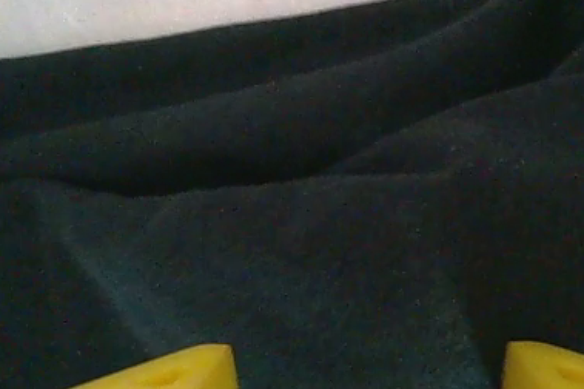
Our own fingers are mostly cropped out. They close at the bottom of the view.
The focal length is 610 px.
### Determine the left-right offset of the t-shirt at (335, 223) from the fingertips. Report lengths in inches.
0.2 inches left

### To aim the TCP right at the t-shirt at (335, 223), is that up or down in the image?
Up

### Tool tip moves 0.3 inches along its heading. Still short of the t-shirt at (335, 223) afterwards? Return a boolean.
True

